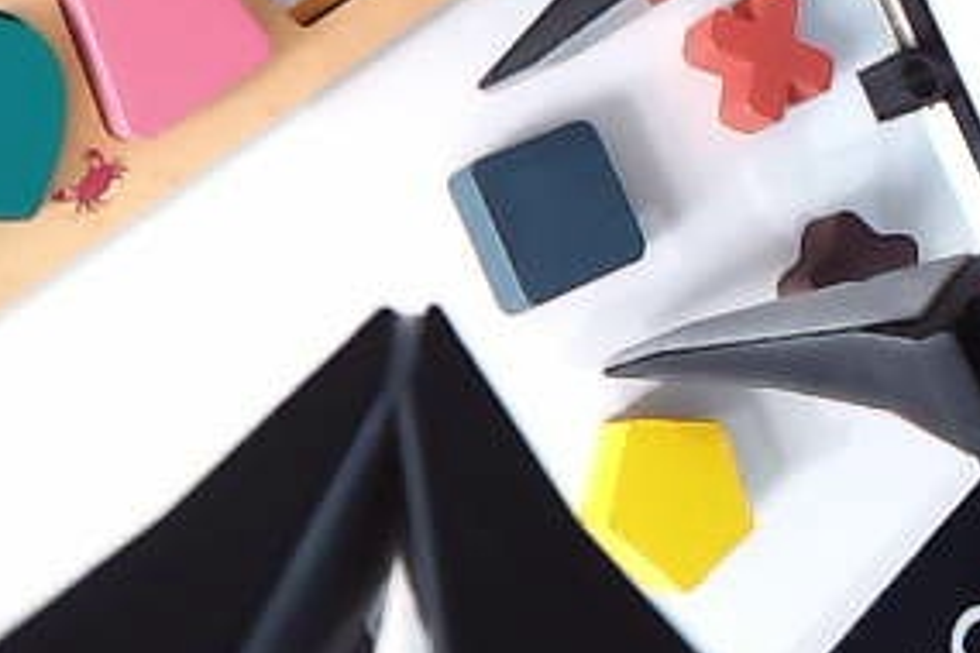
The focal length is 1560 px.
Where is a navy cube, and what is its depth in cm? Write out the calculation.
Location: (548, 218)
Endpoints: (518, 146), (579, 288)
Apparent size = sqrt((579 - 518)^2 + (288 - 146)^2) = 155 px
True size ≈ 3.1 cm
Distance from the camera = focal length * true size / apparent size = 1560 * 3.1 / 155 = 31.2 cm
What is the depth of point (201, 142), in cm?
28.9
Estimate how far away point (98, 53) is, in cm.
27.1
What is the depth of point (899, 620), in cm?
39.4
